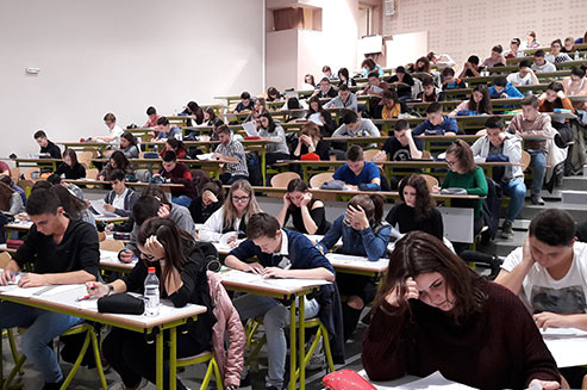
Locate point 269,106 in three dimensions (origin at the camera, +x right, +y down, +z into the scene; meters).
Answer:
(-0.51, -1.88, 13.05)

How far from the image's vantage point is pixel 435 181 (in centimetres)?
595

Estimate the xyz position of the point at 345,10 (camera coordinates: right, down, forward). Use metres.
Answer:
(1.59, -5.61, 18.72)

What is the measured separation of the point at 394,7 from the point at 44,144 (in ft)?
38.5

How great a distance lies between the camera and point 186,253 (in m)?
3.10

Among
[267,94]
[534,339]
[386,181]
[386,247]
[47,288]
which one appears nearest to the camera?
[534,339]

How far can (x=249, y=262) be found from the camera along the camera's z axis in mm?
3943

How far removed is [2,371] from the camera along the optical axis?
3.79m

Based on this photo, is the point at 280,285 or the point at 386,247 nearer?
the point at 280,285

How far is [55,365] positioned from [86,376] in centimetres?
58

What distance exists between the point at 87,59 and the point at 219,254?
10475 mm

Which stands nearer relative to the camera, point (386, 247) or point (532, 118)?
point (386, 247)

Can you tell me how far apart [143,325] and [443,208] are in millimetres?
3588

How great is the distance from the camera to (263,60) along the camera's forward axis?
17.9 meters

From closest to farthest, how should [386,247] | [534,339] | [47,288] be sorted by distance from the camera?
[534,339]
[47,288]
[386,247]

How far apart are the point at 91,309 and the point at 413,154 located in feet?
16.7

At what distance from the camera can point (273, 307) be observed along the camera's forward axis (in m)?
3.61

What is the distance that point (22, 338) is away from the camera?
336 cm

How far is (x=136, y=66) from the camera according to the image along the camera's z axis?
47.3 feet

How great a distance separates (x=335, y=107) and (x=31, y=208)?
7531 mm

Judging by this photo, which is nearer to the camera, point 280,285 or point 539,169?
point 280,285

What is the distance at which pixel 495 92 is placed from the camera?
379 inches

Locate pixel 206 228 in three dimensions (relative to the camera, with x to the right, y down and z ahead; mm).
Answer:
(-715, 274, 4981)
